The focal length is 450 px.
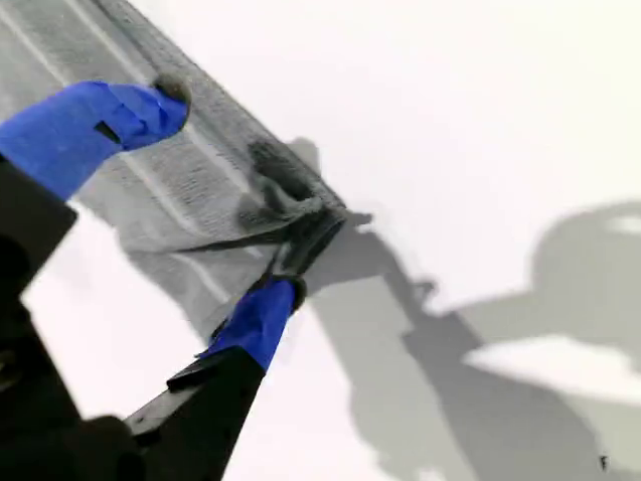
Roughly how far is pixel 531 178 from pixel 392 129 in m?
0.05

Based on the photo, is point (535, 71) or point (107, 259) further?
point (107, 259)

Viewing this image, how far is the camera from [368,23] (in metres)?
0.17

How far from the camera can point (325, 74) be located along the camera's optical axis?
177 millimetres

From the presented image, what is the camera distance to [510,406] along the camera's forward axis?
194 mm

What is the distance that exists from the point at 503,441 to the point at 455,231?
98mm

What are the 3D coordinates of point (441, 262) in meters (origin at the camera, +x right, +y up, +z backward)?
(0.049, -0.009, -0.185)

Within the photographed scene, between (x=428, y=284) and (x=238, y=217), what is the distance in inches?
3.33

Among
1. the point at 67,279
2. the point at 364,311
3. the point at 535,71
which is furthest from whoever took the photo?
the point at 67,279

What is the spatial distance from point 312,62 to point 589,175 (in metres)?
0.11

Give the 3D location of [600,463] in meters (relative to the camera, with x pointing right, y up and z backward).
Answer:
(0.116, -0.092, -0.187)

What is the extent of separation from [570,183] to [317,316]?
0.12 m

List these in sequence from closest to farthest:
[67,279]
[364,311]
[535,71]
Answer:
[535,71] → [364,311] → [67,279]

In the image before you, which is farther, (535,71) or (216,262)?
(216,262)

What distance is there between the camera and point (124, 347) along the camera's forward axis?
27.3 centimetres

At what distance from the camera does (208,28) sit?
0.617ft

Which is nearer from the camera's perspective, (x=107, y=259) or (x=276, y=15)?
(x=276, y=15)

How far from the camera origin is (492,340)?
0.19 m

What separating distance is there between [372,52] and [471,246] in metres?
0.08

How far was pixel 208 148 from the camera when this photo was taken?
191 mm

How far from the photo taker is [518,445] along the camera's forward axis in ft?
0.65

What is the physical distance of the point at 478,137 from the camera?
165 mm

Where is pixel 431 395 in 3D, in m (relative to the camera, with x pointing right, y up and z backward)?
(0.050, -0.071, -0.207)
